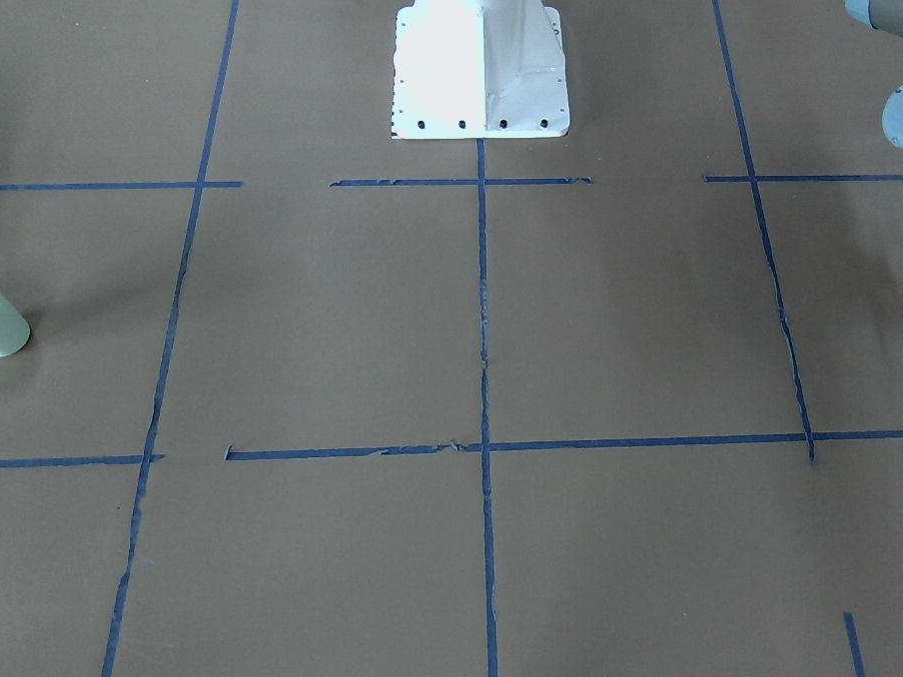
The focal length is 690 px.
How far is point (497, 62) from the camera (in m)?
0.986
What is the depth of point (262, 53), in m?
1.075
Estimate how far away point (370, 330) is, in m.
0.891
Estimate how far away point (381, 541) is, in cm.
78.4
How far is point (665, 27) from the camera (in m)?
1.139
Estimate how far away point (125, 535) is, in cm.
77.8
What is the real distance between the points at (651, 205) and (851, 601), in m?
0.575
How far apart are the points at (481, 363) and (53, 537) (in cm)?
52.0
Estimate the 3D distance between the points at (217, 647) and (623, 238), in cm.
70.4
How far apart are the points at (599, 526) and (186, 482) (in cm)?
48.2
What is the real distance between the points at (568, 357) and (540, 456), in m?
0.138
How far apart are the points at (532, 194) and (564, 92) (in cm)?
19.3
